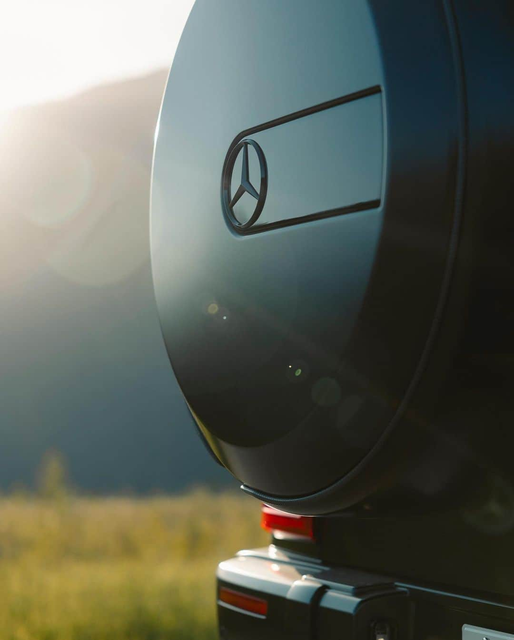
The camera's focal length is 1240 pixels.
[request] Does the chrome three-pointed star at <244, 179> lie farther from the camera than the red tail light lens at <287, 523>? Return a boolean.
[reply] false
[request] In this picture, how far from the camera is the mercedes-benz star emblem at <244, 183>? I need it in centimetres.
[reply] Maybe 147.2 cm.
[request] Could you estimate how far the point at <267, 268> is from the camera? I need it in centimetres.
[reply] Its depth is about 142.3 cm.
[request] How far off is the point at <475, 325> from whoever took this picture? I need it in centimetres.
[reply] 130.0 cm or so.
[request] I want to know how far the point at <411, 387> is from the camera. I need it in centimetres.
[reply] It's roughly 130.5 cm from the lens.
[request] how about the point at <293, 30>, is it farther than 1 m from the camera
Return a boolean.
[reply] true
